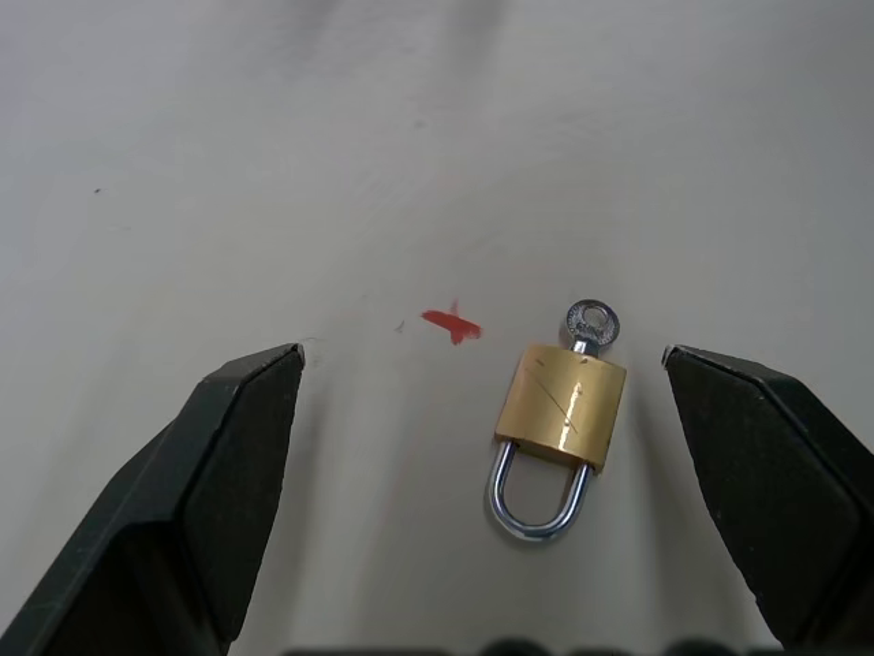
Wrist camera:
[request] Say someone nudges the thin silver shackle located at (593, 321) straight away from the middle of the picture. Would it slide right or left?
[reply] right
[request] If you faced the camera, which of your ears, right or left, would be farther from the thin silver shackle located at (593, 321)?
[reply] right
